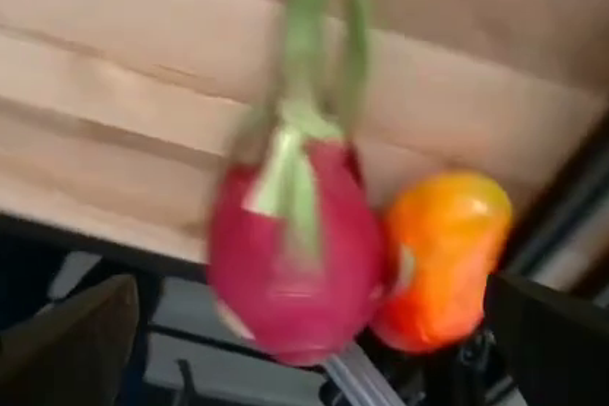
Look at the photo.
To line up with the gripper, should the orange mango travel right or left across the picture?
Left.
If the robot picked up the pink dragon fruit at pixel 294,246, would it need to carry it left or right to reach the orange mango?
Right.
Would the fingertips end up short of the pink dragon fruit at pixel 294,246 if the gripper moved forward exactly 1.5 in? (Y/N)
Y.
